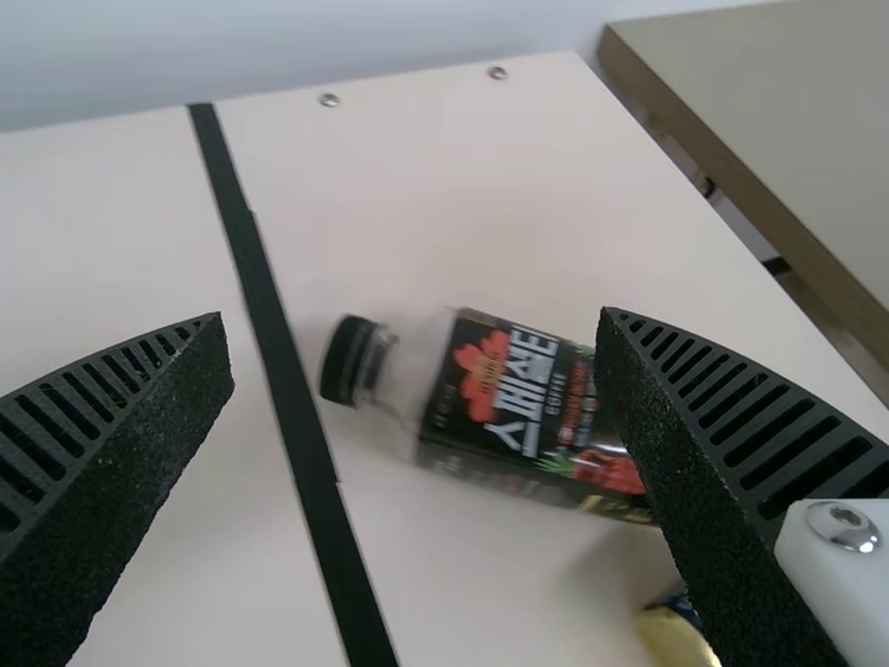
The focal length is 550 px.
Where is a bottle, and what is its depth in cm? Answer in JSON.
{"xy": [495, 396], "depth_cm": 22.6}
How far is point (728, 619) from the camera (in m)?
0.070
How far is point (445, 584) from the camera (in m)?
0.235
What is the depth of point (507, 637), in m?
0.228
